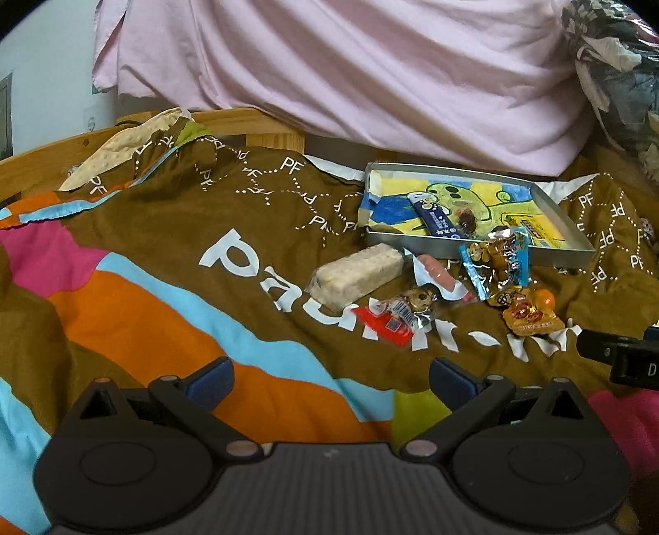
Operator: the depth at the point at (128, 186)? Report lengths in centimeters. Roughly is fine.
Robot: 30 centimeters.
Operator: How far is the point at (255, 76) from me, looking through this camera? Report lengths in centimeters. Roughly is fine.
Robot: 48 centimeters.
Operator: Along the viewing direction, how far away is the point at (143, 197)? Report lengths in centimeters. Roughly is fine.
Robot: 29 centimeters.
